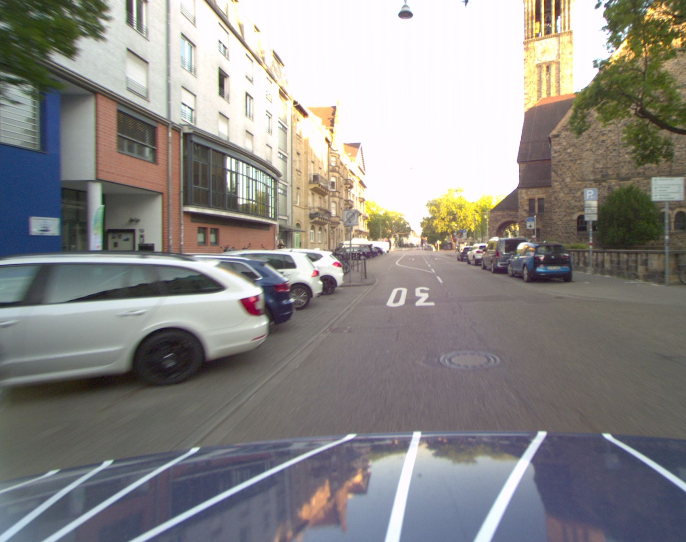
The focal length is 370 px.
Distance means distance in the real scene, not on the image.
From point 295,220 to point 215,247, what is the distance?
14705 mm

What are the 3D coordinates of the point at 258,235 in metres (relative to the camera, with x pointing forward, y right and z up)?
(29.85, -5.93, 2.74)

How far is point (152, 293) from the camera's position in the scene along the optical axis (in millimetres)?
4747

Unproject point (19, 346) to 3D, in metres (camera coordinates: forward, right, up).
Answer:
(4.23, -2.92, -0.68)

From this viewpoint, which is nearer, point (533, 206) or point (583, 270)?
point (583, 270)

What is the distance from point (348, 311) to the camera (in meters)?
10.2

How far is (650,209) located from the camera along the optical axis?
72.7 ft

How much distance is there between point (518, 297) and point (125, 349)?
9735 mm

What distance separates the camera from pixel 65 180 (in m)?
16.2

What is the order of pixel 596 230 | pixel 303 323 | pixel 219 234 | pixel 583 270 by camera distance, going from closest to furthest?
pixel 303 323
pixel 583 270
pixel 219 234
pixel 596 230

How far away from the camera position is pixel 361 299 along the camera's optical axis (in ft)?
40.1

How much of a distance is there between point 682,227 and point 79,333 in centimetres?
4074

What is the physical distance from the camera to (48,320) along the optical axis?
170 inches

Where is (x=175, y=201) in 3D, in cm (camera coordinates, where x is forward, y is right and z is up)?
(2038, -797, 354)

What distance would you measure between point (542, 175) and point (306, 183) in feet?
80.7

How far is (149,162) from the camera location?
752 inches

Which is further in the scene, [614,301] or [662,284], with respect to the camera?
[662,284]

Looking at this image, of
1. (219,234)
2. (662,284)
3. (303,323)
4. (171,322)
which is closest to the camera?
(171,322)

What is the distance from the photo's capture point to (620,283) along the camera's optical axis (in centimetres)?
1184

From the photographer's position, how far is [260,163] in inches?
1057

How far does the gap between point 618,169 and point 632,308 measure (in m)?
24.3

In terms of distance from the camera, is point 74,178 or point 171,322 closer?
point 171,322

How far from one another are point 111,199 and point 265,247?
1223cm
